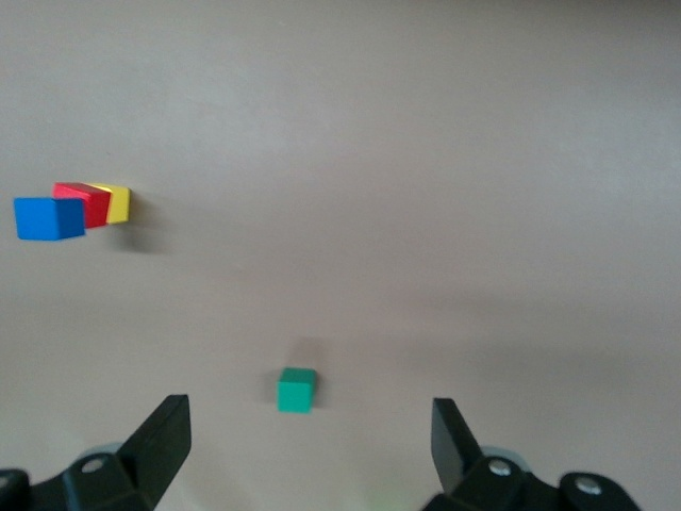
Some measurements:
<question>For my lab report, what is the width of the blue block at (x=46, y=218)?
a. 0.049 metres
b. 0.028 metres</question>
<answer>a.</answer>
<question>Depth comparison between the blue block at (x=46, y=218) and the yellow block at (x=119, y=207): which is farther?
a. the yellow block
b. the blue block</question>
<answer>a.</answer>
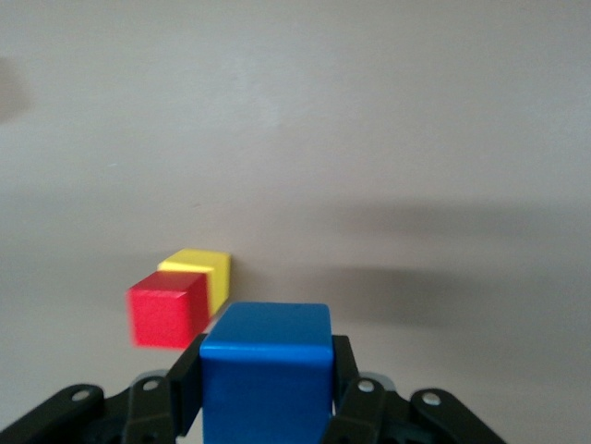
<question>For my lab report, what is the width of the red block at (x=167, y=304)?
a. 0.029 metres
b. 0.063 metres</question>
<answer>b.</answer>
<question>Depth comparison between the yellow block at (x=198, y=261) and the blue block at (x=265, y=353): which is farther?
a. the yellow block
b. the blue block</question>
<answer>a.</answer>
